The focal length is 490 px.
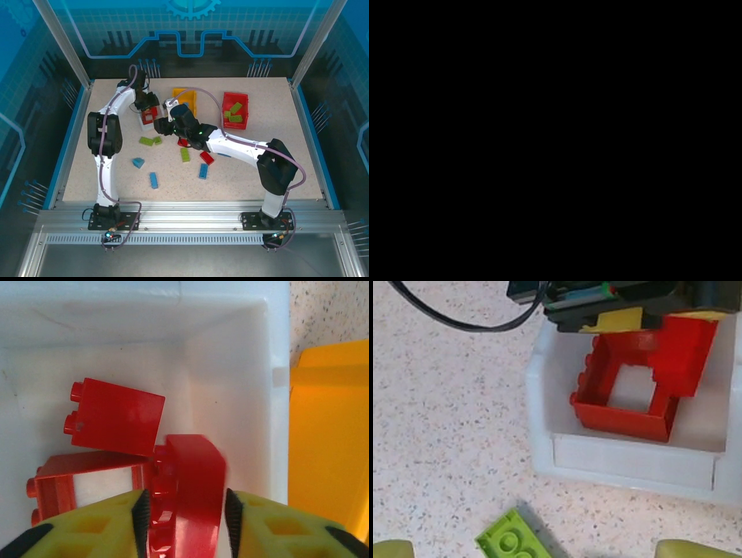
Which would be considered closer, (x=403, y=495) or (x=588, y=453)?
(x=588, y=453)

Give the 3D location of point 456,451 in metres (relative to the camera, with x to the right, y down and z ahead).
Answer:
(-0.075, 0.023, 0.365)

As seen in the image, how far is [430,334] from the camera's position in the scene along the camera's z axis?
1.442ft

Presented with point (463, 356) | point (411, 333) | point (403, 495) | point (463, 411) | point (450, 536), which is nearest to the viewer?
point (450, 536)

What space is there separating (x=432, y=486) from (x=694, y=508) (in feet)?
0.588

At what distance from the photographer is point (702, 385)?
33.5cm

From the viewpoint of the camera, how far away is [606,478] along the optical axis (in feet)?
0.943

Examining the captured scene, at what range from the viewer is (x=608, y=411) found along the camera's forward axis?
305 mm

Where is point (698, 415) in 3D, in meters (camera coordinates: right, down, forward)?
(0.090, -0.003, 0.324)

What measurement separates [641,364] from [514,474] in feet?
0.382

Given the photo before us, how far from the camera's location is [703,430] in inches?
12.48

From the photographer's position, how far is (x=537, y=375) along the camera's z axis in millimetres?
282

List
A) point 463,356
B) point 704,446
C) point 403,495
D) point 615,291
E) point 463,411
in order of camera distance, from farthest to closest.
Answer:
point 463,356, point 463,411, point 403,495, point 704,446, point 615,291

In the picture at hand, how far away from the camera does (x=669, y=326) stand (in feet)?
1.018

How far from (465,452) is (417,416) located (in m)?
0.061

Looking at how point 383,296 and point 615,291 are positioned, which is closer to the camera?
point 615,291

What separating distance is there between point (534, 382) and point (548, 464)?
0.051 m

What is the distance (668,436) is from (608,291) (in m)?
0.129

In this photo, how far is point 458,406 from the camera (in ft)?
1.270

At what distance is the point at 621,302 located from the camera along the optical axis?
0.714ft

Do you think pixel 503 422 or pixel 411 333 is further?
pixel 411 333

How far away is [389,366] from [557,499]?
21.0cm

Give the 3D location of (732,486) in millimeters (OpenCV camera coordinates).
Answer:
(89, 34, 260)
